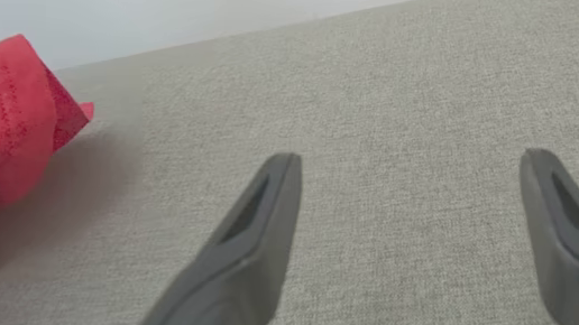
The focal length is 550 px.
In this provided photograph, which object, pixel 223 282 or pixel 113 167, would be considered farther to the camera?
pixel 113 167

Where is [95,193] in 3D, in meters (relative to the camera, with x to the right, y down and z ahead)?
(-0.090, 0.015, 0.296)

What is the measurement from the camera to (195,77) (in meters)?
0.384

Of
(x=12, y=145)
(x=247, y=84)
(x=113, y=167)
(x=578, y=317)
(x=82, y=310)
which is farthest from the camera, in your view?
(x=247, y=84)

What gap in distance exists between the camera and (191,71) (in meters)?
0.399

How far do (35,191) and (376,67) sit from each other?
0.189 metres

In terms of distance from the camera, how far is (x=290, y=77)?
339mm

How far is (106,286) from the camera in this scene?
24.0 cm

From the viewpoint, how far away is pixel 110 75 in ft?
1.423

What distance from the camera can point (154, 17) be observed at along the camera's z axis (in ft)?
2.100

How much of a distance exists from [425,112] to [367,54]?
0.088 metres

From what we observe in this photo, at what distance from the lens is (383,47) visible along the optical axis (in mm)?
339

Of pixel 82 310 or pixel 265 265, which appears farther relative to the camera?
pixel 82 310

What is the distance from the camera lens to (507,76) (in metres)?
0.265

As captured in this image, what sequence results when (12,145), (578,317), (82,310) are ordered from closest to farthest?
(578,317)
(82,310)
(12,145)

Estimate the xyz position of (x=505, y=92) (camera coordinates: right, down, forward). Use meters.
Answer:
(0.105, -0.035, 0.254)

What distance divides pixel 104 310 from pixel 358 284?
98 mm

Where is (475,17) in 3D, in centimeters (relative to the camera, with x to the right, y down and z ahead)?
(12.0, -9.6, 34.1)

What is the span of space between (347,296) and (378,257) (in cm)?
1.9

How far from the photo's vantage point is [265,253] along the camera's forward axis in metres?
0.093

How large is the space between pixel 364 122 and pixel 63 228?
0.476 ft

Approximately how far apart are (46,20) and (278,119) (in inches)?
18.41

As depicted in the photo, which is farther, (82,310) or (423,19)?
(423,19)
